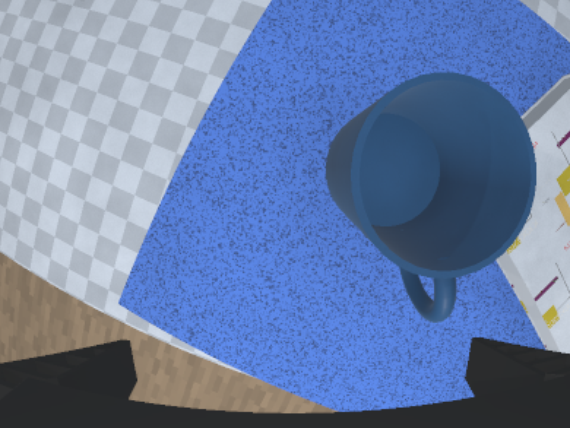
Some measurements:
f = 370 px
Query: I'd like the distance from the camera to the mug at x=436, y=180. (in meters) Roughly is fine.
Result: 0.22m
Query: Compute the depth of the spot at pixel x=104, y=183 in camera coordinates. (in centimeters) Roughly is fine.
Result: 23cm
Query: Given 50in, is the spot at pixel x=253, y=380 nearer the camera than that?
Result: Yes
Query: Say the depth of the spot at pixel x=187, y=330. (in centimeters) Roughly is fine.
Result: 25cm
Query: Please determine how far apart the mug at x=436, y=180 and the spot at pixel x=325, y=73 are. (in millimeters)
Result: 98mm
